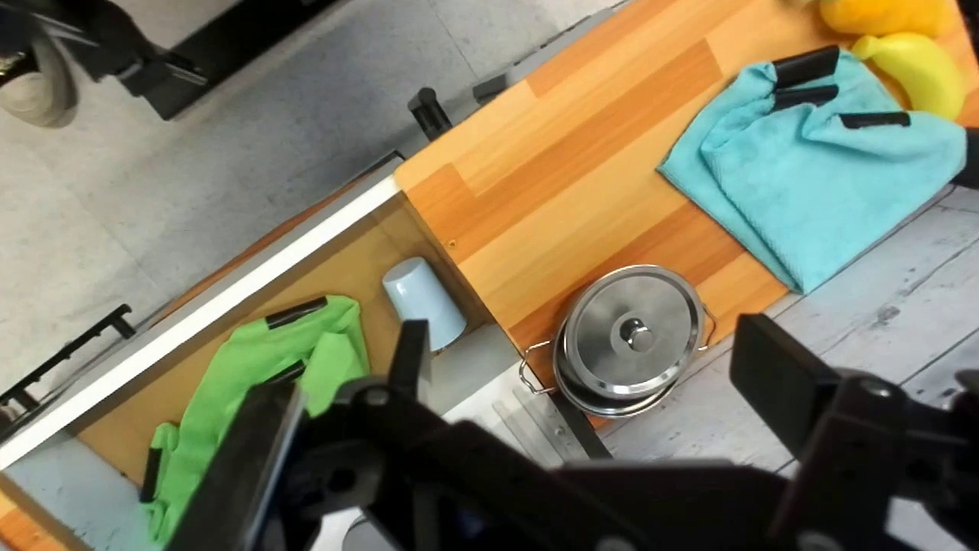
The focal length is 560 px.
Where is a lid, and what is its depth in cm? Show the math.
Location: (604, 347)
Endpoints: (576, 374), (691, 288)
Size in the image = √((691 − 576)² + (374 − 288)²) = 144 px
Physical size ≈ 9.6 cm
Depth = focal length × physical size ÷ size in the image = 560 × 9.6 ÷ 144 = 37.3 cm
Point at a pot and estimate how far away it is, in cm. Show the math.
Location: (599, 403)
Endpoints: (573, 405), (680, 276)
Size in the image = √((680 − 573)² + (405 − 276)²) = 168 px
Physical size ≈ 11.4 cm
Depth = focal length × physical size ÷ size in the image = 560 × 11.4 ÷ 168 = 38.0 cm
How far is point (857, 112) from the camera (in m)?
0.36
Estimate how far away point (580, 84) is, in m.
0.36
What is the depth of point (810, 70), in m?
0.35
